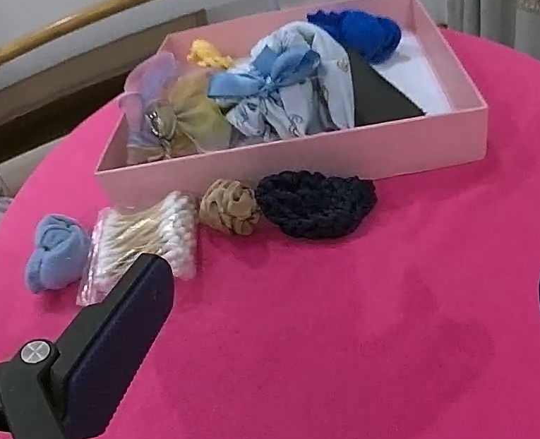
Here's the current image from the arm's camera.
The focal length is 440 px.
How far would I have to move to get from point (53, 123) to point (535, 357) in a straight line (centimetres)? around 148.6 cm
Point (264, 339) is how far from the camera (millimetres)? around 239 mm
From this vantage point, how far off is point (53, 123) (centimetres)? around 133.1 cm
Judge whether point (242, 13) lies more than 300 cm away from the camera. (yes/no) no
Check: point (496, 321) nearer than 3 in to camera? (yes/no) no
